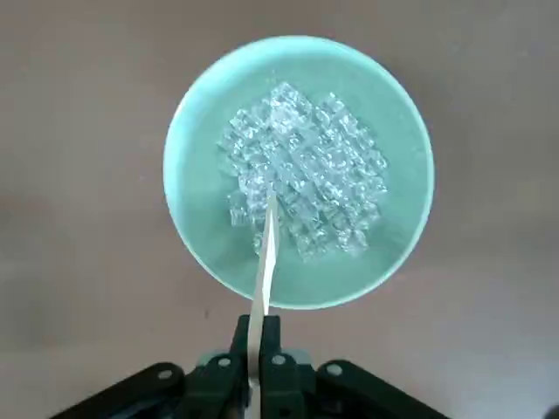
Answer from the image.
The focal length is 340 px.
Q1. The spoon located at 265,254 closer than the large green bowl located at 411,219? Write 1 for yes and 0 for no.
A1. 1

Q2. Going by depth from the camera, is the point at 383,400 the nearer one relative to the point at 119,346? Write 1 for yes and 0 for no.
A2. 1

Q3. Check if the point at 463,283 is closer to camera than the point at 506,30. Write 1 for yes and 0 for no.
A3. 0

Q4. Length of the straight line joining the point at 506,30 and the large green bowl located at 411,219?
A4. 18.4 cm

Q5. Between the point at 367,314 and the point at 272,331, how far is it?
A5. 26.0 cm

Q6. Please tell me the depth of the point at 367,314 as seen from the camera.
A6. 36.3 cm

